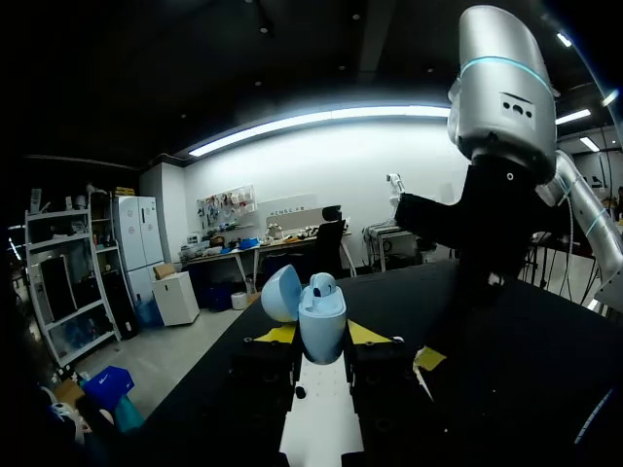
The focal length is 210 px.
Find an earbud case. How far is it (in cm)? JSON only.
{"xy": [321, 322], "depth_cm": 9.0}
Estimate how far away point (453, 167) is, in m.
2.83
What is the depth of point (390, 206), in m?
2.99
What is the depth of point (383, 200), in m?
2.99
